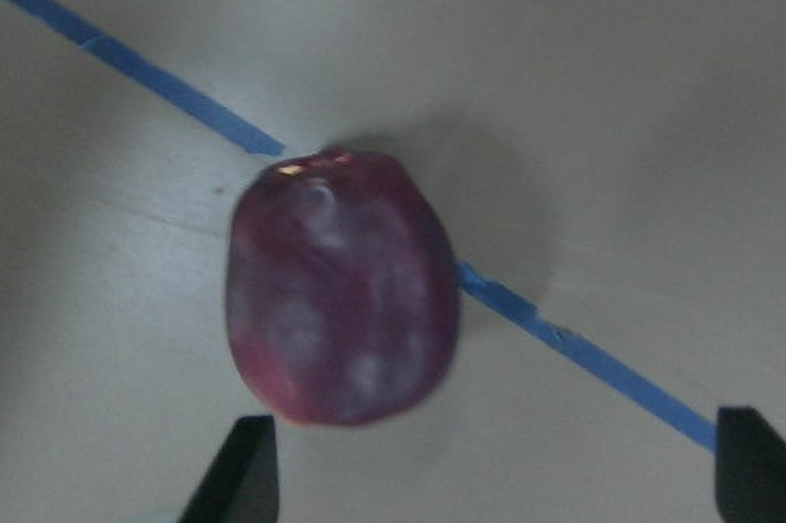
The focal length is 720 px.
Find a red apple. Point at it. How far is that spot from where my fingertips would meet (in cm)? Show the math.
Where the fingertips would meet: at (491, 427), depth ~ 16.0 cm
Red apple: at (344, 292), depth ~ 21.4 cm
Forward = object depth - fingertip depth = 21.4 - 16.0 = 5.4 cm
Right of the fingertips ~ -4.0 cm
Down from the fingertips ~ -2.1 cm
Total distance = sqrt(forward**2 + right**2 + down**2) = sqrt(5.4**2 + (-4.0)**2 + (-2.1)**2) = 7.0 cm
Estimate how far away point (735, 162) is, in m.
0.245
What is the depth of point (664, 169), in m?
0.249
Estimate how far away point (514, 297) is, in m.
0.264
